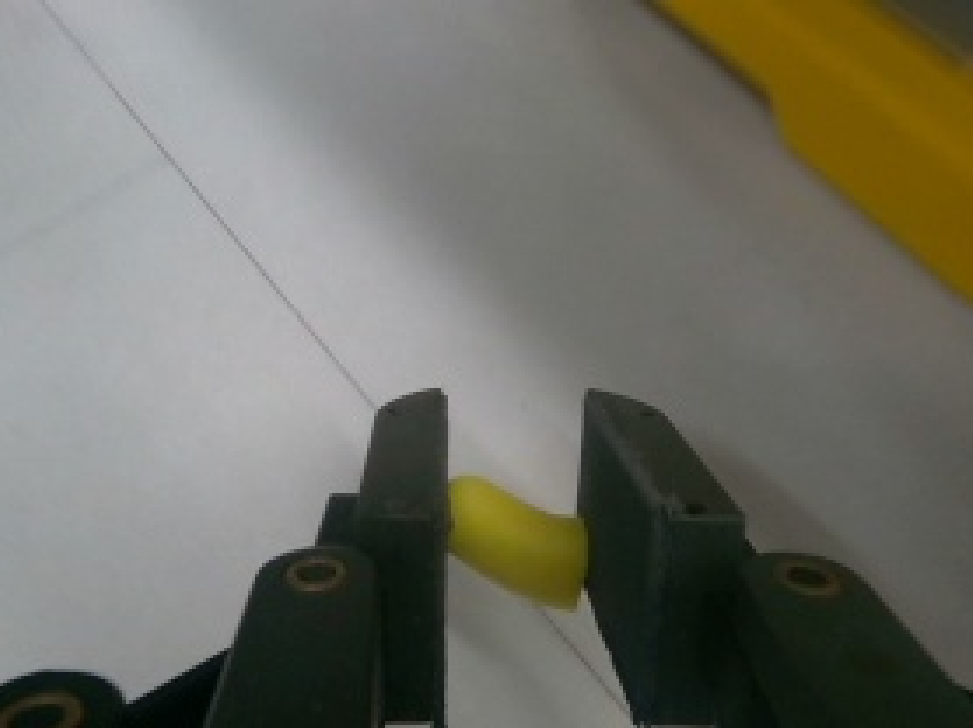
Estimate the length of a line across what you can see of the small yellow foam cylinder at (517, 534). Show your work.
Physical size ≈ 1.0 cm
Edge pixels: (497, 584), (529, 506)
Apparent size = √((529 − 497)² + (584 − 506)²) = 84 px
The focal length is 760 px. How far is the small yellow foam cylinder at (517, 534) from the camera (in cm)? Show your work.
Distance = focal length × physical size ÷ apparent size = 760 × 1.0 ÷ 84 = 9.0 cm
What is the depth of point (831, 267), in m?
0.15
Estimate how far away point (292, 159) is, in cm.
15.9
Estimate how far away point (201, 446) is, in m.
0.14
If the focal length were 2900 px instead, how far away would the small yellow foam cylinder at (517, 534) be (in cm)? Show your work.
Distance = focal length × physical size ÷ apparent size = 2900 × 1.0 ÷ 84 = 34.5 cm
